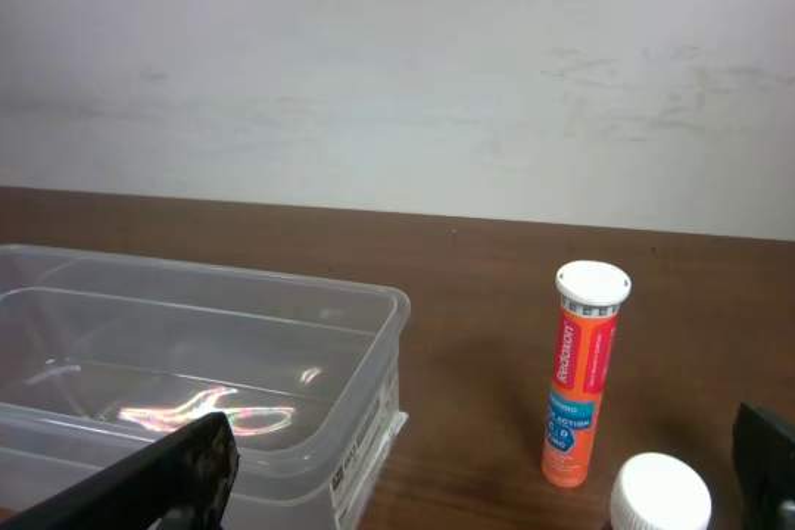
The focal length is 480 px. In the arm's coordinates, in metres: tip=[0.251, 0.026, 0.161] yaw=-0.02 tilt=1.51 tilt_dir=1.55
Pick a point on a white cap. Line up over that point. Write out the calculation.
White cap: pixel (663, 498)
Spot straight below the gripper: below the picture
Error right in the picture: about 0.062 m
Error up in the picture: about 0.030 m
Picture right, in the arm's axes = (cos(yaw), sin(yaw)) = (cos(-0.02), sin(-0.02)) = (1.000, -0.020)
Picture up, in the arm's axes = (-sin(yaw), cos(yaw)) = (0.020, 1.000)
Move = error right * picture right + error up * picture up = 0.062 * (1.000, -0.020) + 0.030 * (0.020, 1.000) = (0.063, 0.029) m
New position = tip + move = (0.251, 0.026) + (0.063, 0.029) = (0.314, 0.055) m
Distance to move = sqrt(0.063^2 + 0.029^2) = 0.069 m
Lined up already (within 0.02 m)? 0.069 >= 0.02, so no
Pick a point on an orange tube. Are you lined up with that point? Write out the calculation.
Orange tube: pixel (583, 374)
Spot straight below the gripper: below the picture
Error right in the picture: about 0.058 m
Error up in the picture: about 0.116 m
Picture right, in the arm's axes = (cos(yaw), sin(yaw)) = (cos(-0.02), sin(-0.02)) = (1.000, -0.020)
Picture up, in the arm's axes = (-sin(yaw), cos(yaw)) = (0.020, 1.000)
Move = error right * picture right + error up * picture up = 0.058 * (1.000, -0.020) + 0.116 * (0.020, 1.000) = (0.060, 0.115) m
New position = tip + move = (0.251, 0.026) + (0.060, 0.115) = (0.311, 0.141) m
Distance to move = sqrt(0.060^2 + 0.115^2) = 0.130 m
Lined up (within 0.02 m)? 0.130 >= 0.02, so no
